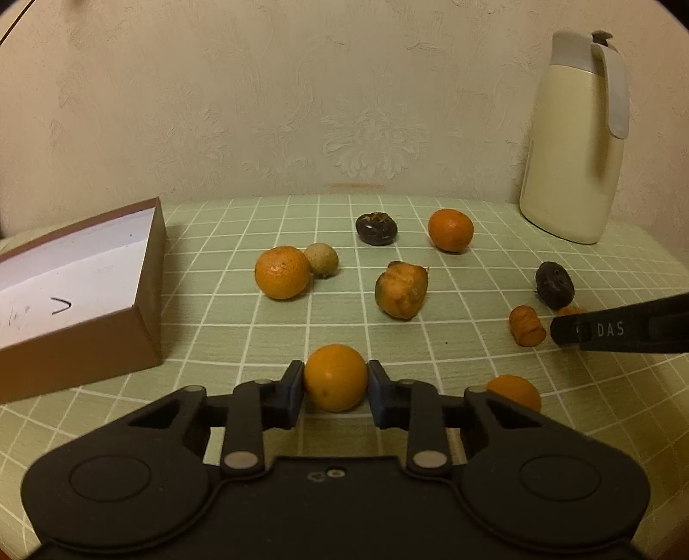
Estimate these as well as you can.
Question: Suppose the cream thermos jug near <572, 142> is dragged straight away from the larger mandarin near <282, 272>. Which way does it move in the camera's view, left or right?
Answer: Right

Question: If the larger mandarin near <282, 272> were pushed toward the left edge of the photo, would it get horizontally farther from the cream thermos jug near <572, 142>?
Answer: Yes

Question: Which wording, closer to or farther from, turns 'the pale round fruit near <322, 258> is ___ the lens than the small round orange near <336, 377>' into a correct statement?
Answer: Farther from

